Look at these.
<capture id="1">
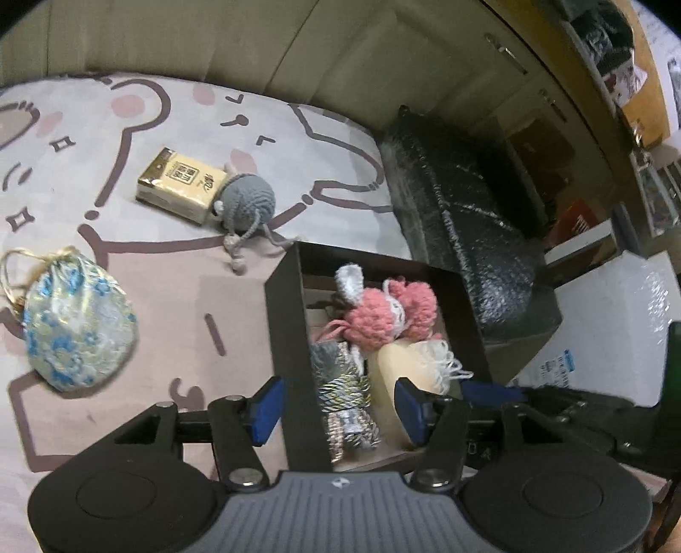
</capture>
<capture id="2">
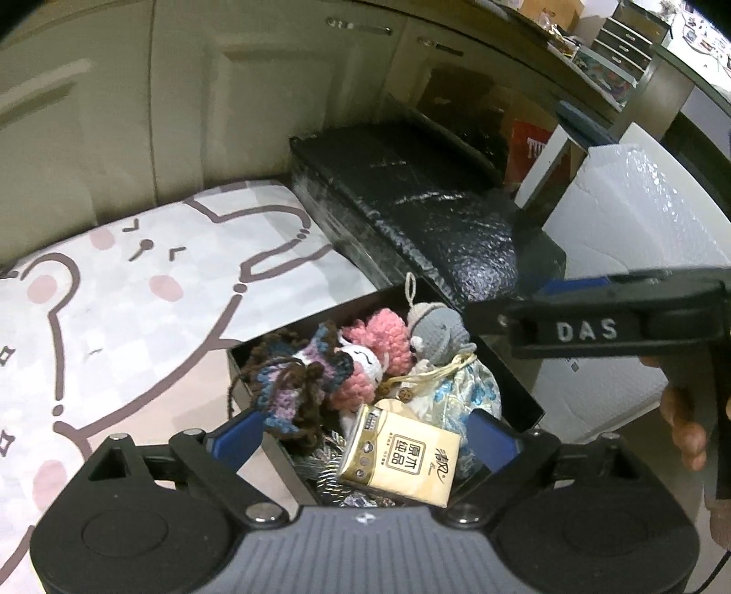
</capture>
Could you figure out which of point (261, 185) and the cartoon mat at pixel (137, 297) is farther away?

point (261, 185)

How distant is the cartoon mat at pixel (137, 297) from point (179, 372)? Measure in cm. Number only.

9.7

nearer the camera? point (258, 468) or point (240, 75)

point (258, 468)

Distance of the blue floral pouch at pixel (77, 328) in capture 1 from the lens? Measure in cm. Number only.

15.0

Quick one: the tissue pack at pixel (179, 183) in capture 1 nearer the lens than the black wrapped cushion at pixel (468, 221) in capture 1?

Yes.

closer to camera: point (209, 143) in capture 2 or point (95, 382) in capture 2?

point (95, 382) in capture 2

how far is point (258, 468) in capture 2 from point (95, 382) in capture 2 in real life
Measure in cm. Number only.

16.1

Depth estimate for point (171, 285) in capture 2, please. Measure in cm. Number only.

29.2

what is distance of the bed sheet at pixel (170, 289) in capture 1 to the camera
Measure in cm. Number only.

22.8

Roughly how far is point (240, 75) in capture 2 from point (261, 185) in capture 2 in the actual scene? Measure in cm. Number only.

16.3

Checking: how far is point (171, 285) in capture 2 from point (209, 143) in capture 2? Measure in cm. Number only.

21.3

